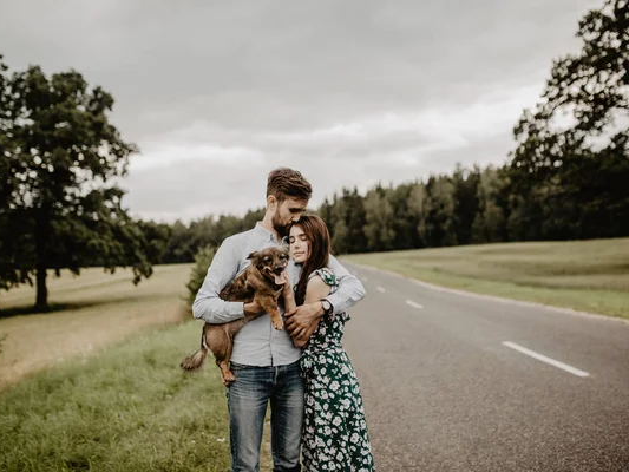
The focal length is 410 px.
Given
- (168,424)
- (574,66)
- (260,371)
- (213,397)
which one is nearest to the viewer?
(260,371)

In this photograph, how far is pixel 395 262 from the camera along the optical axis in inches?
2061

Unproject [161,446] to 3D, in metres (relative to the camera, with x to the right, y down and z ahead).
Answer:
(-1.62, 2.23, 4.41)

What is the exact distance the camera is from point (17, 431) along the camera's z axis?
18.5ft

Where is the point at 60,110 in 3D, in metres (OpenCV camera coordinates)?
(-17.19, -8.52, 28.40)

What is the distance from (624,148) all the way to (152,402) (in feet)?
85.2

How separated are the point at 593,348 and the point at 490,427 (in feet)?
14.7

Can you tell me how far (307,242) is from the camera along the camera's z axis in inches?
109

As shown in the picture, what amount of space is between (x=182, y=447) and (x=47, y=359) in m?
11.6

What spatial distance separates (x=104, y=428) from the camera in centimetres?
521

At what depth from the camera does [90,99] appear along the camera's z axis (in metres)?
31.9

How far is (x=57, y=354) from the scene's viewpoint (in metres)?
14.1

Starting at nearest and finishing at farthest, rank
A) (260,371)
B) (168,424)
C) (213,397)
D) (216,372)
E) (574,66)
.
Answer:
(260,371)
(168,424)
(213,397)
(216,372)
(574,66)

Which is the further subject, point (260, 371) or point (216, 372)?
point (216, 372)

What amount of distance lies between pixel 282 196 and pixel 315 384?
1258 millimetres

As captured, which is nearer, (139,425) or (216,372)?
(139,425)

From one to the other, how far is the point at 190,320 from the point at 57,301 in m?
22.6

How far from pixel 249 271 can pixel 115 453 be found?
3.14 metres

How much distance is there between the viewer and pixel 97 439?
5.01m

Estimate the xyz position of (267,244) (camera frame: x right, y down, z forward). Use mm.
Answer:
(-312, 59, 2753)

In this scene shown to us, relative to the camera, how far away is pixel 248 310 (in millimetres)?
2514

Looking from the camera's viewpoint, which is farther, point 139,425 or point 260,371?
point 139,425

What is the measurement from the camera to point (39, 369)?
435 inches
